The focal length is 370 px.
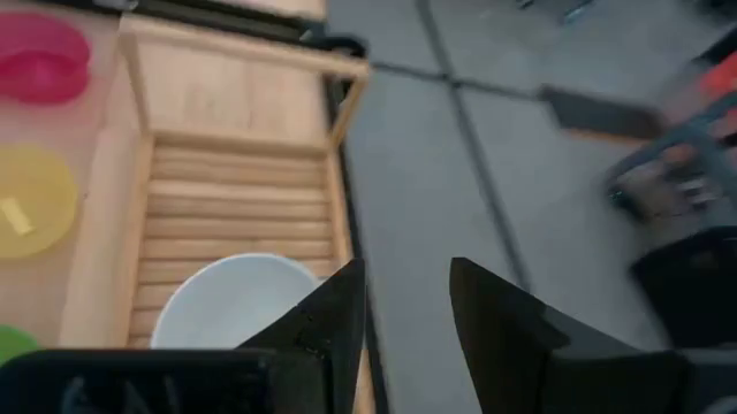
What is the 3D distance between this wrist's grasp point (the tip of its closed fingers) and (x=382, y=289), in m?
1.377

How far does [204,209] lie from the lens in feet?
1.498

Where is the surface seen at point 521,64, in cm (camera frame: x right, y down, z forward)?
(112.8, -108.4, 274.5)

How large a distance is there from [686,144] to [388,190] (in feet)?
5.702

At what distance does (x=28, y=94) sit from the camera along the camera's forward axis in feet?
1.426

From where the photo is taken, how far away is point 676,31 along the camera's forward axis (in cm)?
451.3

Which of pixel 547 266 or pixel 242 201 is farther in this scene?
pixel 547 266

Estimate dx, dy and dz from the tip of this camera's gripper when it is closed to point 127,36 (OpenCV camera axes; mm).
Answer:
(-242, -185, 242)

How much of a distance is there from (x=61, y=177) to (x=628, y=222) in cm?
265.3

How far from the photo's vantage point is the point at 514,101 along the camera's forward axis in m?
2.459

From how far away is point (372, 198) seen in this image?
1.661 m

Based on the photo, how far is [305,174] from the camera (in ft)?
1.754

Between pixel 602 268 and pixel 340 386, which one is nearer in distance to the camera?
pixel 340 386

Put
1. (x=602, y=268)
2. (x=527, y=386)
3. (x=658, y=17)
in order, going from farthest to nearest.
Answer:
1. (x=658, y=17)
2. (x=602, y=268)
3. (x=527, y=386)

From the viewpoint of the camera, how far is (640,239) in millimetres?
2199

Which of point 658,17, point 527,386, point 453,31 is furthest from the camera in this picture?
point 658,17

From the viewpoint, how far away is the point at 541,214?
200.0 cm

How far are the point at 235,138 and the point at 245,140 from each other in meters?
0.014

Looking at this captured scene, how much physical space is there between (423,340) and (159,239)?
1174mm

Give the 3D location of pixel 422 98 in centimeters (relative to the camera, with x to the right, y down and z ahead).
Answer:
(30.4, -64.8, 214.0)

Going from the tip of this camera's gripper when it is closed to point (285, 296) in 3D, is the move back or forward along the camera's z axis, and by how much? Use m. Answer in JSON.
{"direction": "forward", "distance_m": 0.235}

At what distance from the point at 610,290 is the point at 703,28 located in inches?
209.37

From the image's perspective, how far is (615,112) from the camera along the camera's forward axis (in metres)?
2.907

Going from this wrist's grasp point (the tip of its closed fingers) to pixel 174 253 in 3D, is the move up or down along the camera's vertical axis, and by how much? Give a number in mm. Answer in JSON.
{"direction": "down", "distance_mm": 30}

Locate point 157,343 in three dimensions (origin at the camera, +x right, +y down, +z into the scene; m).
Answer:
(-0.170, 0.106, 0.295)

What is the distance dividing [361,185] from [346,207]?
45.32 inches
